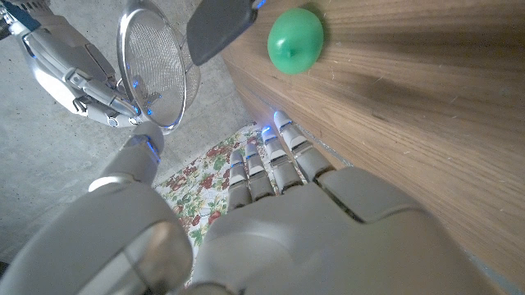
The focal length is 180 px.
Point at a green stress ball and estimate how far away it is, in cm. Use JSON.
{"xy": [296, 33], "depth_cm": 20.9}
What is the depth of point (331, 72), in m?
0.260
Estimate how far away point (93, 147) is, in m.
0.891
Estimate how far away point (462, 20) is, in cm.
12.1
